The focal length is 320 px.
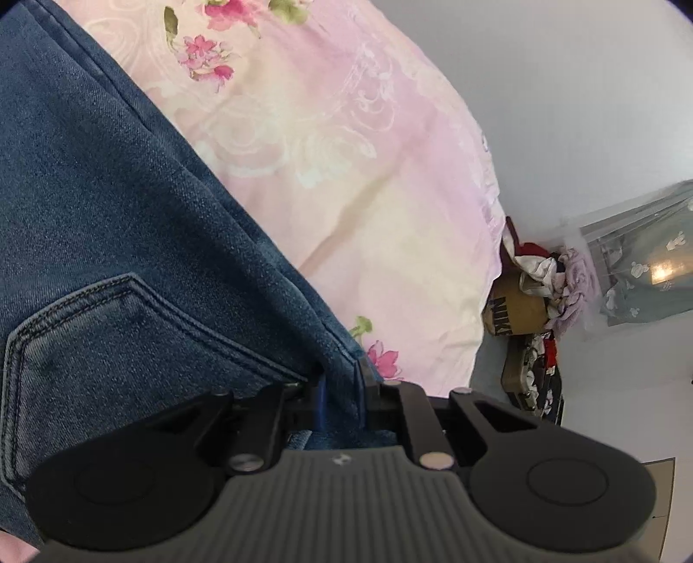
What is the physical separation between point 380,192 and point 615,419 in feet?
8.097

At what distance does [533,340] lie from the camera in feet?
5.250

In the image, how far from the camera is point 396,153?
0.941 feet

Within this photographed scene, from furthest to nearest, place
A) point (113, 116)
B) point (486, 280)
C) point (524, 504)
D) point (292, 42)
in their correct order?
point (486, 280) → point (292, 42) → point (113, 116) → point (524, 504)

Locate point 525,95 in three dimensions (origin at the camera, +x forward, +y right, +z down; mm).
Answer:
(1037, 736, -839)

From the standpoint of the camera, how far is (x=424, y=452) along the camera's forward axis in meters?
0.060

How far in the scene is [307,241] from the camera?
204 millimetres

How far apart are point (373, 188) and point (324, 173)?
0.153 feet

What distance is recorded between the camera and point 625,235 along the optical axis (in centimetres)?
121.3

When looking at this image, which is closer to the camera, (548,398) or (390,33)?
(390,33)

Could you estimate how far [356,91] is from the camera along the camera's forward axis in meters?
0.279

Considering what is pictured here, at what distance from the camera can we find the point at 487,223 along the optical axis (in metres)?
0.379

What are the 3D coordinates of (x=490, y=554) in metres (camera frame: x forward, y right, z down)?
(0.032, 0.020, 0.038)

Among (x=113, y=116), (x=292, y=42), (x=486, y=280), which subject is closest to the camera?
(x=113, y=116)

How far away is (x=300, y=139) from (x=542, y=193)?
1.529 meters

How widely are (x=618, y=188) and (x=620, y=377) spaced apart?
1.356 m

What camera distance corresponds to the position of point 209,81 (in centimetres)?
18.1

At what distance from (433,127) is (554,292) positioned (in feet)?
4.330

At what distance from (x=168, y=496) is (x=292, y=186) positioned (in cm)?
19.8

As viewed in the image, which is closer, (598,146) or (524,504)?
(524,504)

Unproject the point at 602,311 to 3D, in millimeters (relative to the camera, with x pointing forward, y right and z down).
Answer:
(1517, 1513, 111)

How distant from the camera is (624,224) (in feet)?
3.889
